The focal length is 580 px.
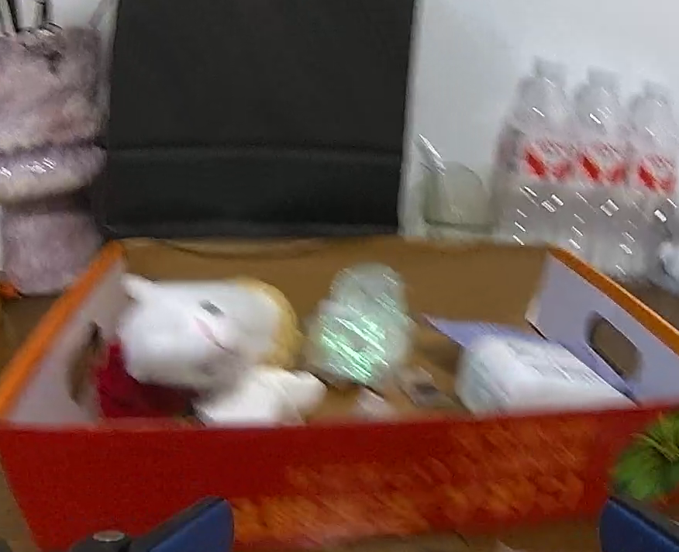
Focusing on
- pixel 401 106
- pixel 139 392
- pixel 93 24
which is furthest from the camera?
pixel 93 24

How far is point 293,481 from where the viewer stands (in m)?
0.203

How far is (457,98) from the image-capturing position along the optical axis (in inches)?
22.19

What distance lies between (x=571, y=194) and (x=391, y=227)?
199mm

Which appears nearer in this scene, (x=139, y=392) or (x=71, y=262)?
(x=139, y=392)

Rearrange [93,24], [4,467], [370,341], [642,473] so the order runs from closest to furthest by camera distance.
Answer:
[4,467] < [642,473] < [370,341] < [93,24]

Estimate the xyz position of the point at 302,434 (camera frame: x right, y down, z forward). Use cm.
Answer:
(-1.3, 5.4, 19.5)

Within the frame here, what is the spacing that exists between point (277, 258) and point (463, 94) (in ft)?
0.935

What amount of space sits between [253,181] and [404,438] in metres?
0.317

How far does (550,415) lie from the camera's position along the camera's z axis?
20.4 cm

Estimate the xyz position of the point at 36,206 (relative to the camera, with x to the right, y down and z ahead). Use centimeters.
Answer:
(-27.3, -7.0, 47.0)

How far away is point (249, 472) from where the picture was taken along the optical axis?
0.654 ft

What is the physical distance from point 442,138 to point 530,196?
109mm

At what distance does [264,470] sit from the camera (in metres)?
0.200

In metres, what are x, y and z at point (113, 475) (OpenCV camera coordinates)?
(-0.086, 0.070, 0.194)

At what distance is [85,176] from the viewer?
0.479 m

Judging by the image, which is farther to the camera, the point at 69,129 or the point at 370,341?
the point at 69,129

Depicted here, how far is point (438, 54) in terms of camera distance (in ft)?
1.798

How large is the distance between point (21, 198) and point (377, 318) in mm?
340

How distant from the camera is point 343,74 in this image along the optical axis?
0.443 meters

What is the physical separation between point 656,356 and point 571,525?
117mm

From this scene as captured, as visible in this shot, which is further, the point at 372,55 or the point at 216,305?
the point at 372,55

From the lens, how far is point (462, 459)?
0.208m
